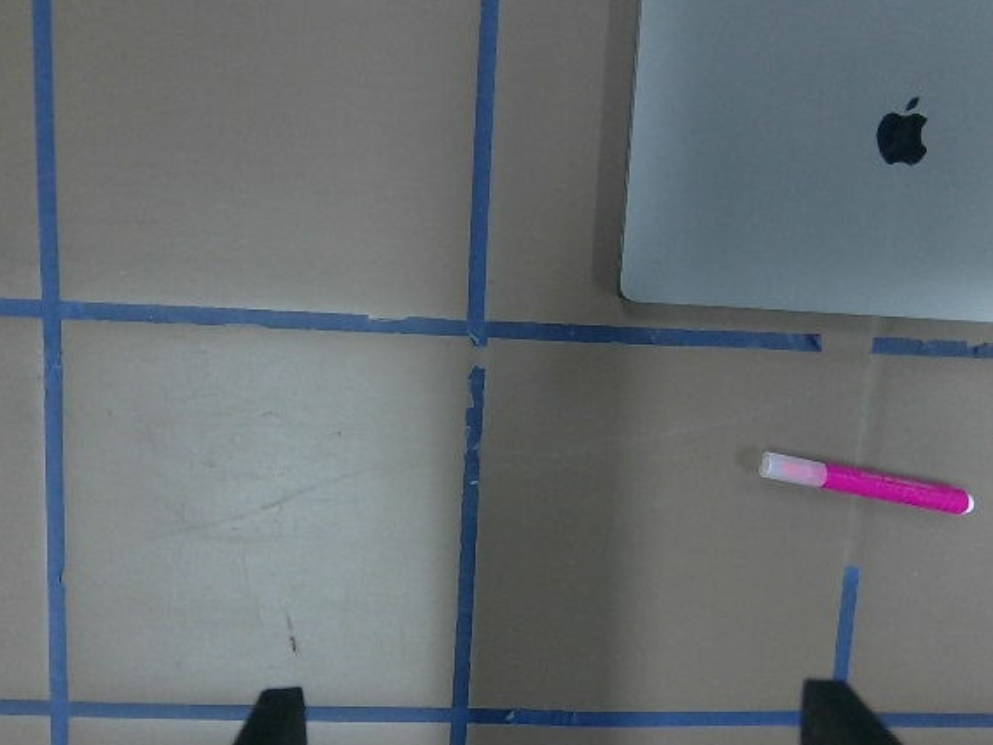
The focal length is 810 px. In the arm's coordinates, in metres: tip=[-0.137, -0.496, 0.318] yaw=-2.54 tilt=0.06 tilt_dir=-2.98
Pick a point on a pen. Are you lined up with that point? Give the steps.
Pen: at (866, 487)
Spot straight below the gripper: (476, 436)
Offset right in the picture: about 0.234 m
Offset up in the picture: about -0.034 m
Picture right, in the arm's axes = (cos(yaw), sin(yaw)) = (cos(-2.54), sin(-2.54)) = (-0.824, -0.566)
Picture up, in the arm's axes = (-sin(yaw), cos(yaw)) = (0.566, -0.824)
Move = offset right * picture right + offset up * picture up = 0.234 * (-0.824, -0.566) + (-0.034) * (0.566, -0.824) = (-0.212, -0.104) m
Target = tip + move = (-0.137, -0.496) + (-0.212, -0.104) = (-0.349, -0.600) m
Distance to move = sqrt((-0.212)^2 + (-0.104)^2) = 0.236 m
Lined up (within 0.02 m)? 0.236 >= 0.02, so no
